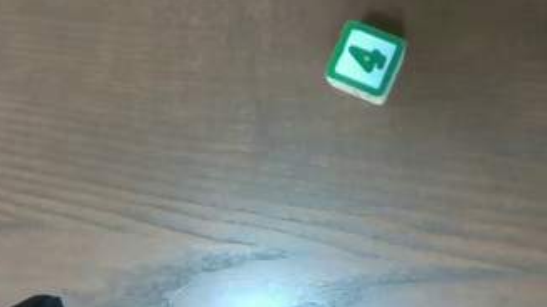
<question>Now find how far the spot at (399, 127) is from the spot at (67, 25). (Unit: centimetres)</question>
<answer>19.4 cm.</answer>
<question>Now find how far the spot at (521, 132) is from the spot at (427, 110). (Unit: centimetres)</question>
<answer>4.7 cm.</answer>
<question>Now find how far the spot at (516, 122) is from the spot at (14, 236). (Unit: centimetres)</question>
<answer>27.8 cm.</answer>
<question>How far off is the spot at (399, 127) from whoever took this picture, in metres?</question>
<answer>0.274 m.</answer>
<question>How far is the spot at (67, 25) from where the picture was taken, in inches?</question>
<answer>12.3 in.</answer>
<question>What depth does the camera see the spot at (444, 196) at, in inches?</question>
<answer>10.6 in.</answer>
